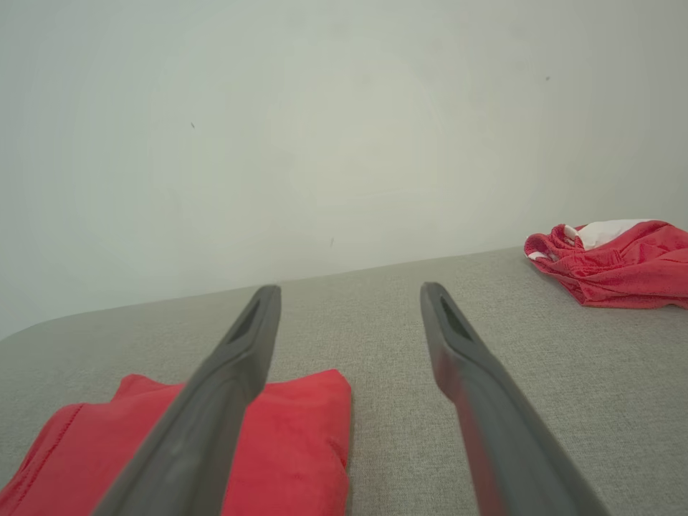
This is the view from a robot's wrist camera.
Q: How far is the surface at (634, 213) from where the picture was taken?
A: I'd estimate 23.3 in.
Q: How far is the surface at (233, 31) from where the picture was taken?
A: I'd estimate 22.7 in.
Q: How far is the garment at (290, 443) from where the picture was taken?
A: I'd estimate 8.0 in.
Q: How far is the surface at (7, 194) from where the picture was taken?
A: I'd estimate 28.2 in.
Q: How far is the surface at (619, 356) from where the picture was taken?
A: I'd estimate 9.6 in.
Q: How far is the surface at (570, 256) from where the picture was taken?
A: I'd estimate 12.3 in.
